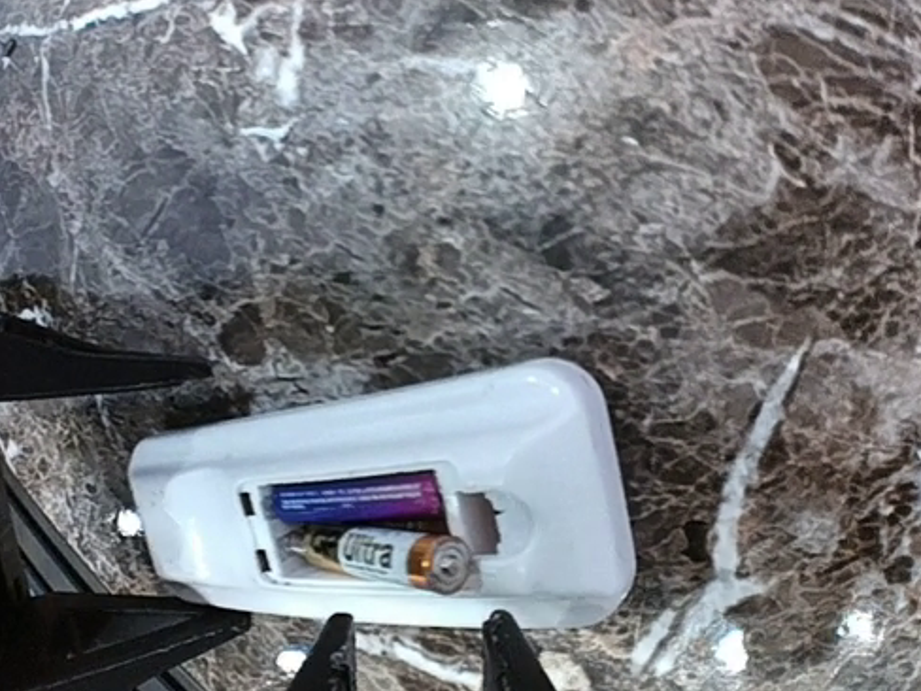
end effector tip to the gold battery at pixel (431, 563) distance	0.5 inches
